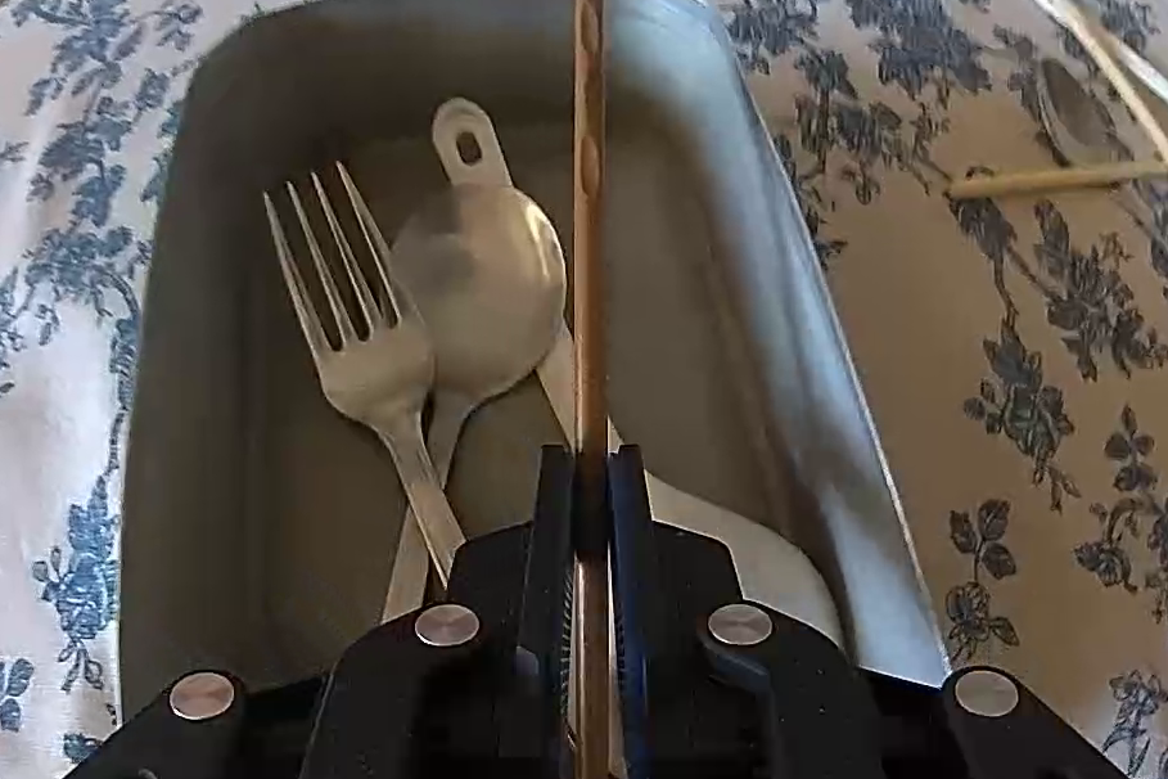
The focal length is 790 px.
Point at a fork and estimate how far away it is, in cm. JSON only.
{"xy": [375, 365], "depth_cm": 16.3}
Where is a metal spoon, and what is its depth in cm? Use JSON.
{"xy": [1082, 139], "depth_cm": 22.8}
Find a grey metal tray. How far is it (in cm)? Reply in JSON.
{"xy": [261, 510], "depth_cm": 15.7}
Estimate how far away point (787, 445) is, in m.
0.165
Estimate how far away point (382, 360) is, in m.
0.164
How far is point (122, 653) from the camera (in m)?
0.094
